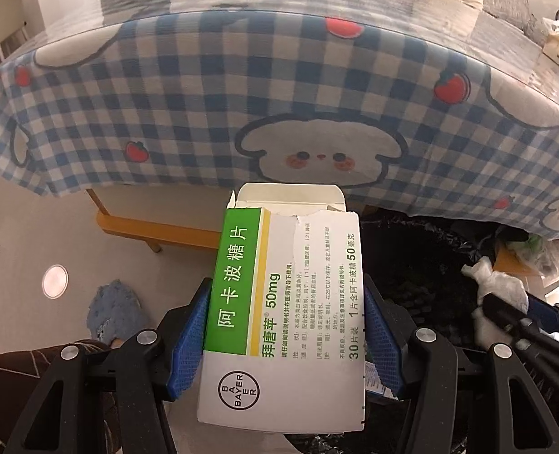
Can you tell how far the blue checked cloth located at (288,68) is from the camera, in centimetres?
14.7 cm.

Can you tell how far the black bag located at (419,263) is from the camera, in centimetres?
33.2 cm.

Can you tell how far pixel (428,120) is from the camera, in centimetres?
16.2 cm.

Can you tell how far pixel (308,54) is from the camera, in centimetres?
13.8 cm.

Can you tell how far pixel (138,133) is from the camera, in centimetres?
19.9 cm.

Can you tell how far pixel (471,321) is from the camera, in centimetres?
27.9 cm.

